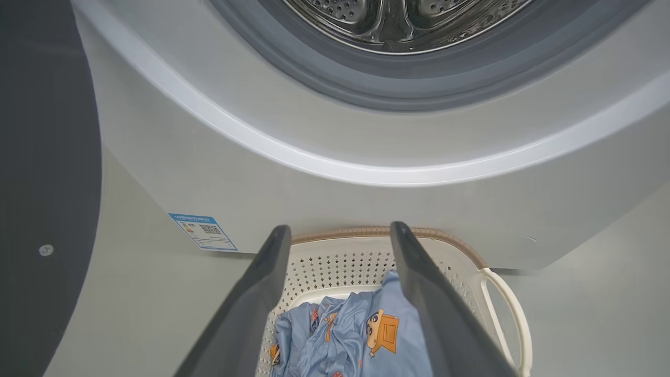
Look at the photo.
the steel drum located at 398,26 depth estimate ... 207 mm
the blue sticker located at 202,231 vs the point at 426,299 nearer camera ... the point at 426,299
farther of the point at 362,93 and the clothes located at 355,334 ... the clothes located at 355,334
the point at 356,270 z-depth ... 391 mm
estimated depth of the basket located at 471,256 ... 327 mm
larger camera distance the point at 196,229 or the point at 189,142 ... the point at 196,229
distance camera to the point at 567,240 ... 342 mm
